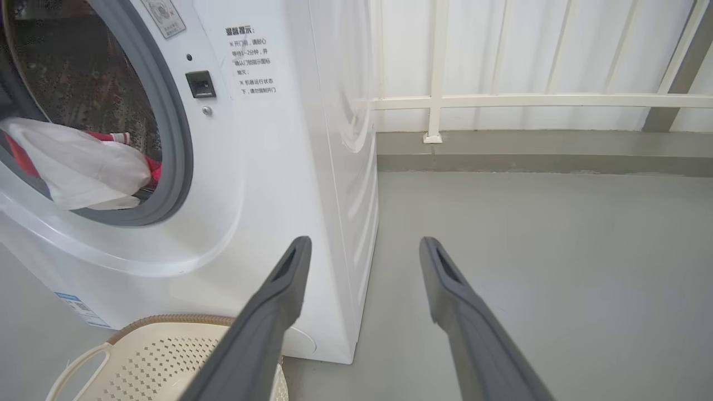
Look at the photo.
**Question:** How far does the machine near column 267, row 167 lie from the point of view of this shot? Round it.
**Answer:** 10 inches

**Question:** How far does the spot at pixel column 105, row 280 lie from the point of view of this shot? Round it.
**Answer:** 16 inches

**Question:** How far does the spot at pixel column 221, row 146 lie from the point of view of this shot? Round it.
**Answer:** 10 inches

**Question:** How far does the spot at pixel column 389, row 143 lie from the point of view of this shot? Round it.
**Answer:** 39 inches

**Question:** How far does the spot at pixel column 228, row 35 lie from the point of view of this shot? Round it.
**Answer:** 7 inches

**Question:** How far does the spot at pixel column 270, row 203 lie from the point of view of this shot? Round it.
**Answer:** 10 inches

